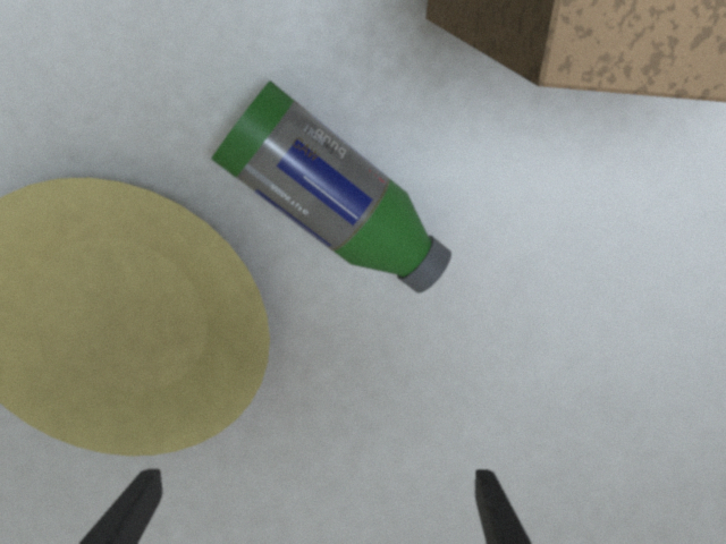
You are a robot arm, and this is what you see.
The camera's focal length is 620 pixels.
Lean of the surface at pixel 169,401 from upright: 67 deg
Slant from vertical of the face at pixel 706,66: 90 deg
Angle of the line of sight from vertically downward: 25 deg
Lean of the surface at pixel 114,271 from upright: 90 deg
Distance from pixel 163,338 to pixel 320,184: 6 inches
